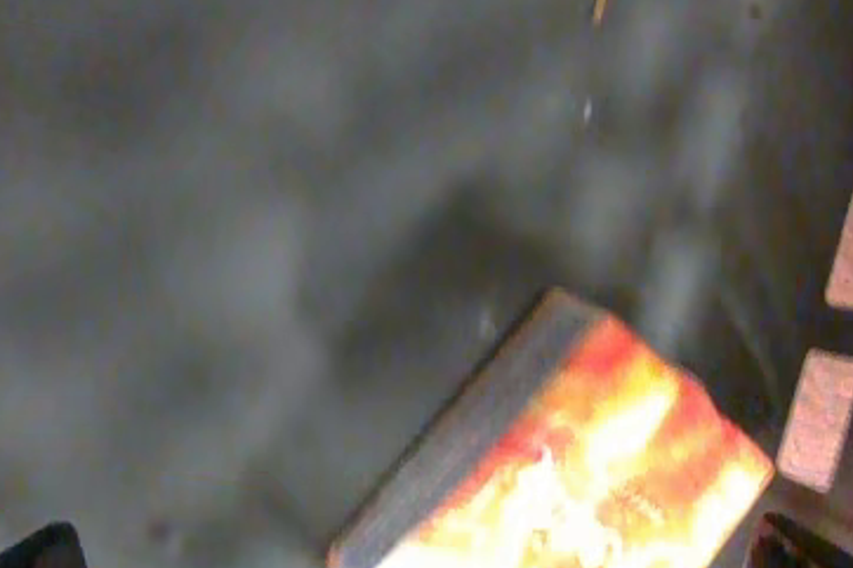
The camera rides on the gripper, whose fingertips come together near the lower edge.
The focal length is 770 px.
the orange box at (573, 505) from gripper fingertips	5.2 cm
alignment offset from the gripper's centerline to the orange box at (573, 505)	right by 2.8 cm; down by 2.3 cm
